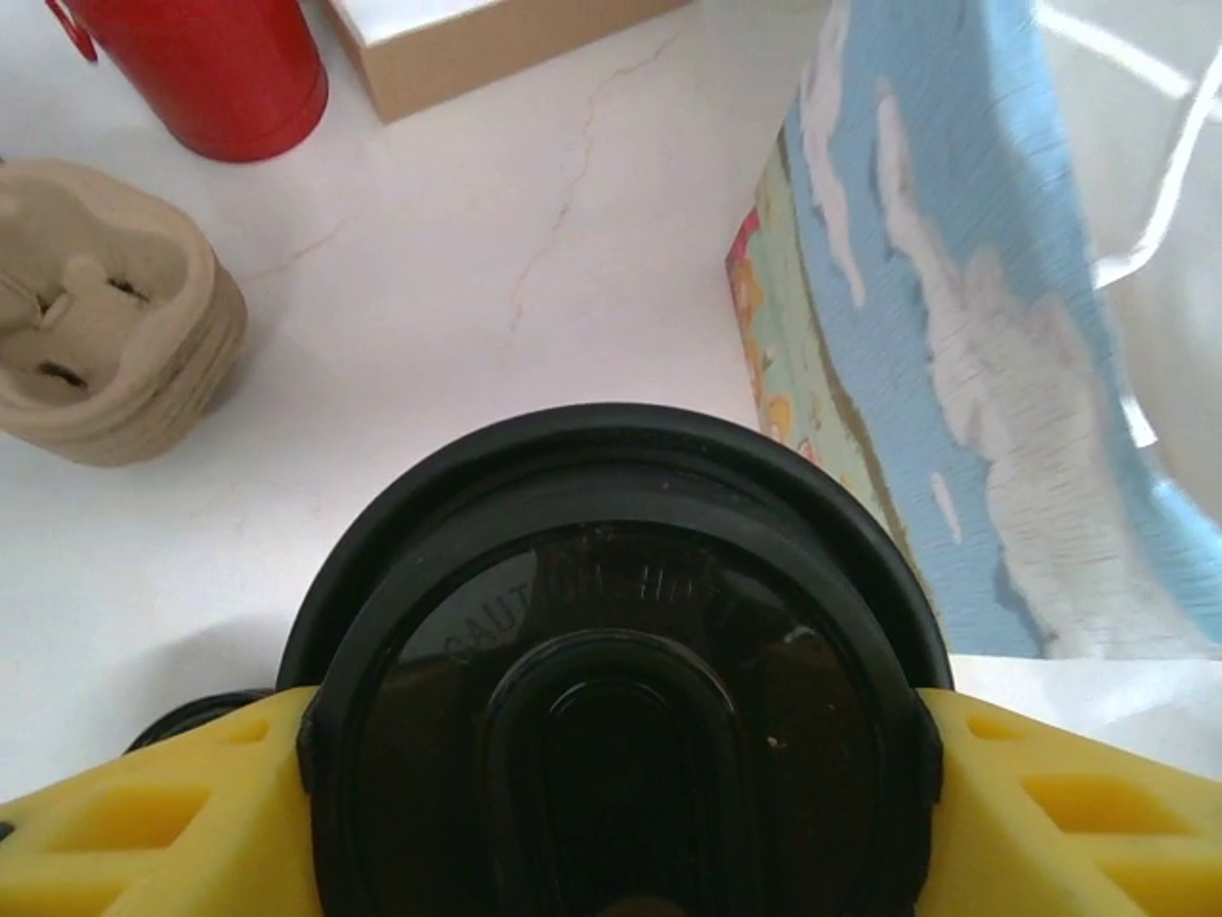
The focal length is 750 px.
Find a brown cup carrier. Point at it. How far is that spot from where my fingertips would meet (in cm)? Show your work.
Where the fingertips would meet: at (624, 737), depth ≈ 9.4 cm
Brown cup carrier: at (121, 306), depth ≈ 32.7 cm
Forward = object depth - fingertip depth = 32.7 - 9.4 = 23.3 cm
Right of the fingertips ≈ -21.7 cm
Down from the fingertips ≈ -10.1 cm
Total distance = √(forward² + right² + down²) = √(23.3² + (-21.7)² + (-10.1)²) = 33.4 cm
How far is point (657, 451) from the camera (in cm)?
9.5
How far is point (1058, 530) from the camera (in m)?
0.158
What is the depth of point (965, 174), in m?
0.160
